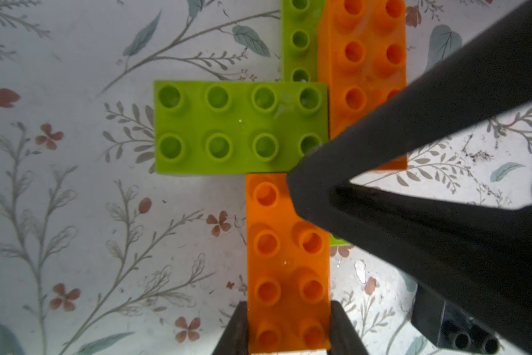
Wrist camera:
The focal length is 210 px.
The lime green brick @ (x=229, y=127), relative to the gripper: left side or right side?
left
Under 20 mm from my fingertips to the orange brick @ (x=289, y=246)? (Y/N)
N
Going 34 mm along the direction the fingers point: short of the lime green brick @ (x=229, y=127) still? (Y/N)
N
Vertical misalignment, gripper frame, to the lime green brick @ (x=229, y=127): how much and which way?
72 mm up
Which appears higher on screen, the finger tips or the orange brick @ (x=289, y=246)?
the orange brick @ (x=289, y=246)
